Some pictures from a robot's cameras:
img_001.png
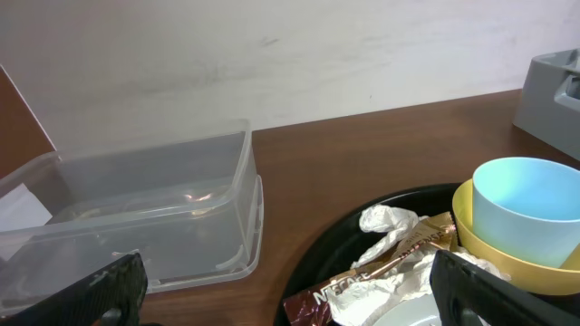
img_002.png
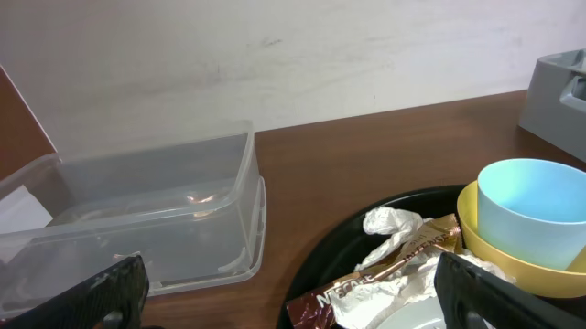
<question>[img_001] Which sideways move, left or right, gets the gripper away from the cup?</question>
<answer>Left</answer>
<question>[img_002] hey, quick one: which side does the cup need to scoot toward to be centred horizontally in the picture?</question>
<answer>Left</answer>
